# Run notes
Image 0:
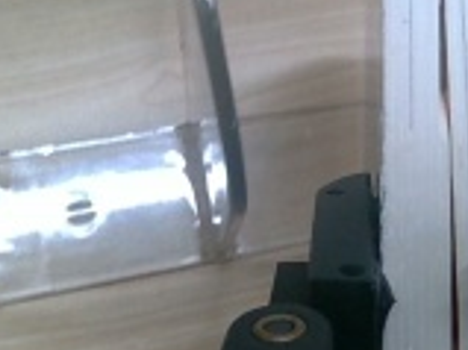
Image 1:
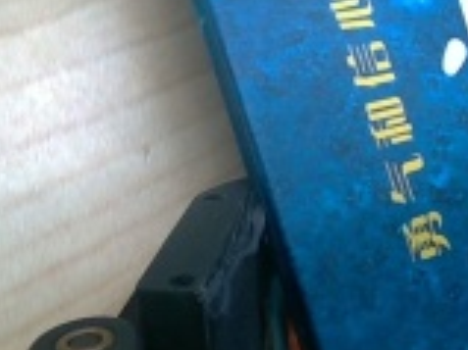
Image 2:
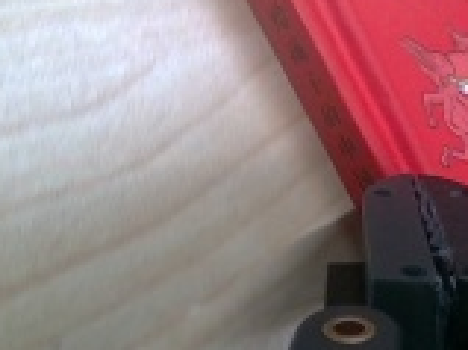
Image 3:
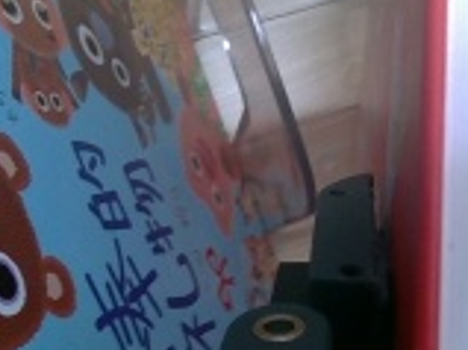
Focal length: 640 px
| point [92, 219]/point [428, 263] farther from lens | point [92, 219] |
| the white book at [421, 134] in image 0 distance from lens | 9 centimeters |
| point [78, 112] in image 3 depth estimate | 17 centimeters |
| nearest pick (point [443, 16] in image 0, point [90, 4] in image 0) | point [443, 16] in image 0 |
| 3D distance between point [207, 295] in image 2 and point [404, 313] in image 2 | 4 centimeters |
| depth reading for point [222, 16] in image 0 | 23 centimeters |
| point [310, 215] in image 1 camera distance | 9 centimeters |
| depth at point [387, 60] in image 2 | 10 centimeters |
